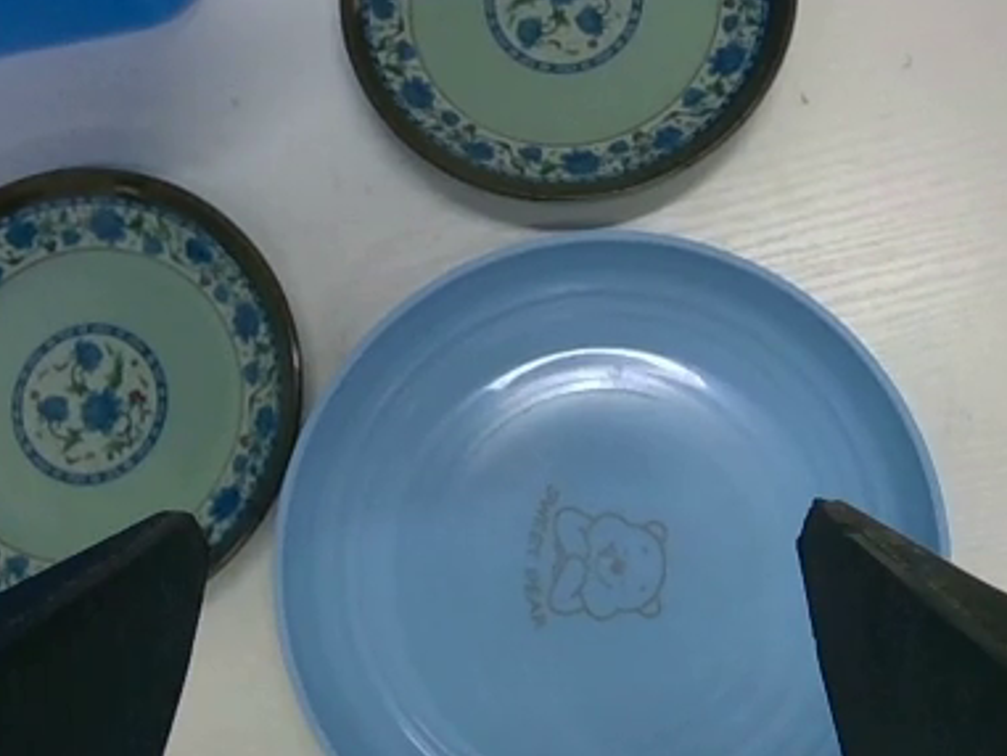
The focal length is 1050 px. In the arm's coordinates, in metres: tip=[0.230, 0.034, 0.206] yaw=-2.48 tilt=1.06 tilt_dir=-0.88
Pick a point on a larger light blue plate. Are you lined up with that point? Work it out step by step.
Larger light blue plate: at (559, 477)
Where the gripper would land if lowered vertically: (565, 563)
Gap right in the picture ≈ -0.001 m
Gap up in the picture ≈ 0.028 m
Picture right, in the arm's axes = (cos(yaw), sin(yaw)) = (cos(-2.48), sin(-2.48)) = (-0.789, -0.614)
Picture up, in the arm's axes = (-sin(yaw), cos(yaw)) = (0.614, -0.789)
Move = gap right * picture right + gap up * picture up = -0.001 * (-0.789, -0.614) + 0.028 * (0.614, -0.789) = (0.018, -0.021) m
Goal = tip + move = (0.230, 0.034) + (0.018, -0.021) = (0.248, 0.013) m
Distance to move = sqrt(0.018^2 + (-0.021)^2) = 0.028 m
Lined up (within 0.02 m)? 0.028 >= 0.02, so no
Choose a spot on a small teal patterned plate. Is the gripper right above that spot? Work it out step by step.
Small teal patterned plate: at (75, 371)
Where the gripper would land if lowered vertically: (565, 563)
Gap right in the picture ≈ -0.166 m
Gap up in the picture ≈ 0.066 m
Picture right, in the arm's axes = (cos(yaw), sin(yaw)) = (cos(-2.48), sin(-2.48)) = (-0.789, -0.614)
Picture up, in the arm's axes = (-sin(yaw), cos(yaw)) = (0.614, -0.789)
Move = gap right * picture right + gap up * picture up = -0.166 * (-0.789, -0.614) + 0.066 * (0.614, -0.789) = (0.171, 0.050) m
Goal = tip + move = (0.230, 0.034) + (0.171, 0.050) = (0.401, 0.084) m
Distance to move = sqrt(0.171^2 + 0.050^2) = 0.178 m
Lined up (within 0.02 m)? 0.178 >= 0.02, so no
